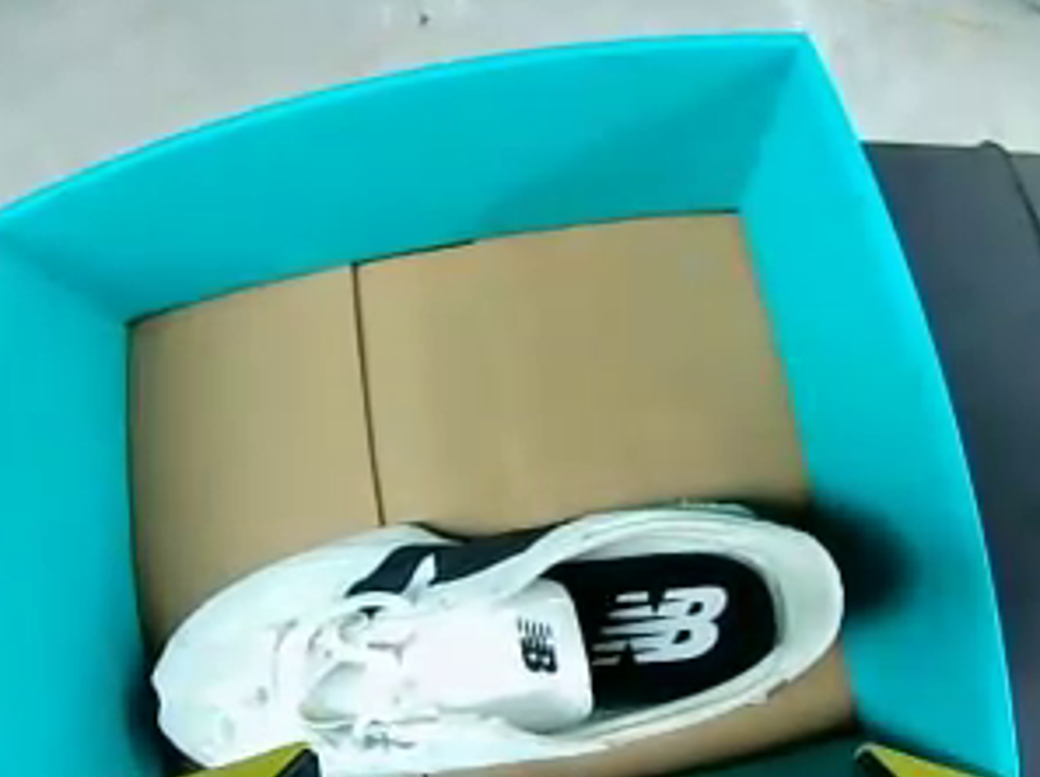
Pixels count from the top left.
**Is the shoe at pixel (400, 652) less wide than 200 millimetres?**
yes

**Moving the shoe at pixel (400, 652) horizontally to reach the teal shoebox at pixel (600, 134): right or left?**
right

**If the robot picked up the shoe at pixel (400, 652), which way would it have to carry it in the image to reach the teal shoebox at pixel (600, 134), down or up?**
up

